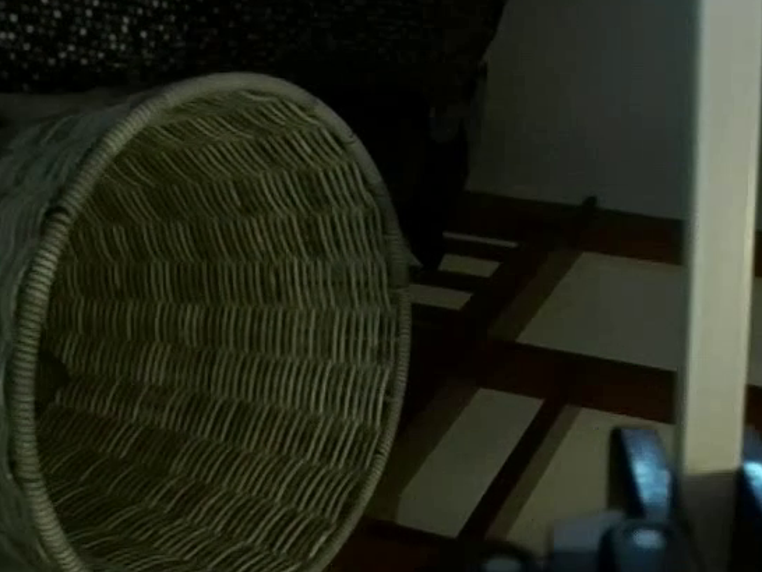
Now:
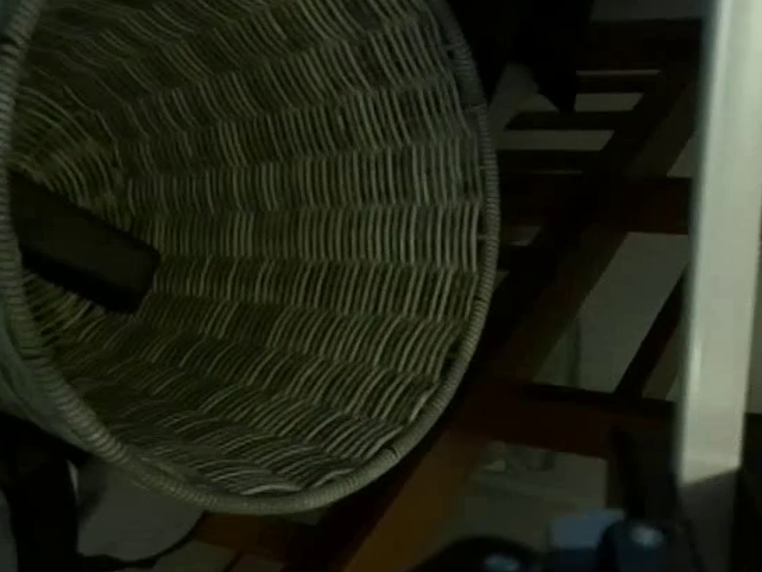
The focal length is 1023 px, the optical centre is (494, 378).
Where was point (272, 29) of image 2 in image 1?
[229, 196]
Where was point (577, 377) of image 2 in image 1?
[421, 520]
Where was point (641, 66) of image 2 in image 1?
[500, 237]
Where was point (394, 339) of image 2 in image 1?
[298, 481]
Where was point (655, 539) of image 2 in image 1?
on the gripper
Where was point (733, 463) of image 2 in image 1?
on the gripper
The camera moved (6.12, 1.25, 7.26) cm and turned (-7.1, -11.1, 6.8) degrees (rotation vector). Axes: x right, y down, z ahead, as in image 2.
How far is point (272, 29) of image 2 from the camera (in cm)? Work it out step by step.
Match in image 1: (229, 196)
Lens distortion: small
Corrected for the turn = (229, 196) rotated by (7.1, 11.1, -6.8) degrees = (401, 91)
Shift in x = 401 - 272 = 129 px
Pixels from centre = 401 - 494 = -93 px
Depth = (focal length * move right - pixels from centre * move ahead) / shift = (1023 * 6.12 - (-93) * 7.26) / 129 = (6260.76 - (-675.18)) / 129 = 6935.94 / 129 = 53.8 cm
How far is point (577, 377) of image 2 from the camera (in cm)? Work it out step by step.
Match in image 1: (421, 520)
Lens distortion: small
Corrected for the turn = (421, 520) rotated by (7.1, 11.1, -6.8) degrees = (629, 389)
Shift in x = 629 - 577 = 52 px
Pixels from centre = 629 - 494 = 135 px
Depth = (focal length * move right - pixels from centre * move ahead) / shift = (1023 * 6.12 - 135 * 7.26) / 52 = (6260.76 - 980.1) / 52 = 5280.66 / 52 = 101.6 cm
